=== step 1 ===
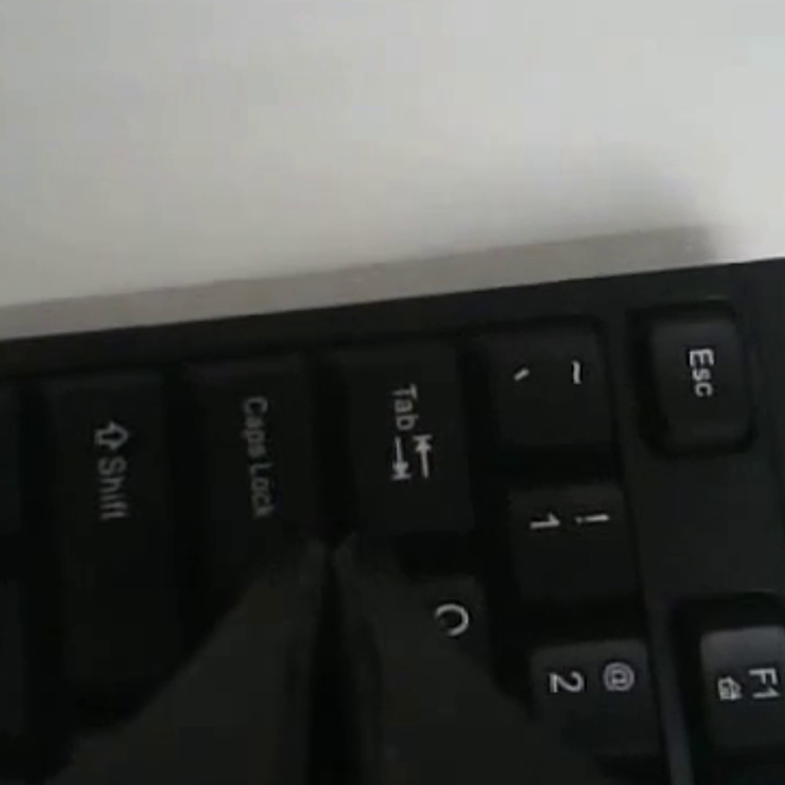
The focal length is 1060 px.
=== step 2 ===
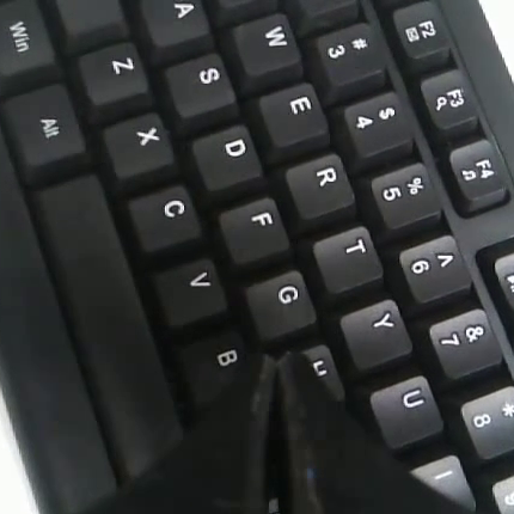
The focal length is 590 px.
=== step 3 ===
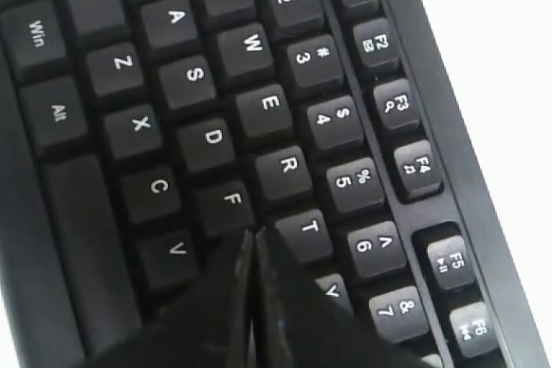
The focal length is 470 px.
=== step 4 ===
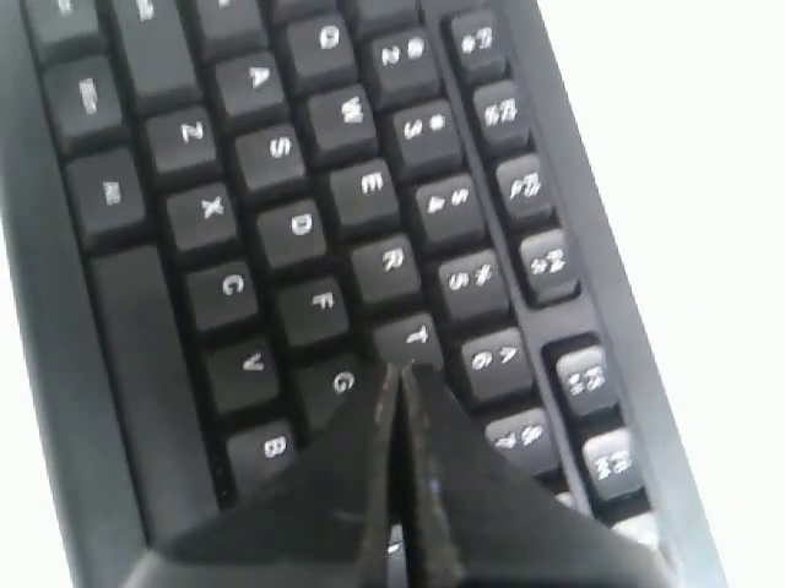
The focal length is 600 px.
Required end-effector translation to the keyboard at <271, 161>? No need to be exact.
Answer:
Left: 3 centimetres, then up: 5 centimetres, then forward: 4 centimetres
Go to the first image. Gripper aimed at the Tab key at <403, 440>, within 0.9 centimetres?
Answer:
No
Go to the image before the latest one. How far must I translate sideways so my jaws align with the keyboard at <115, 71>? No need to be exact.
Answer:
Left: 4 centimetres
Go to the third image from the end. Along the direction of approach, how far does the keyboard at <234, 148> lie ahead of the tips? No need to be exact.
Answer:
4 centimetres
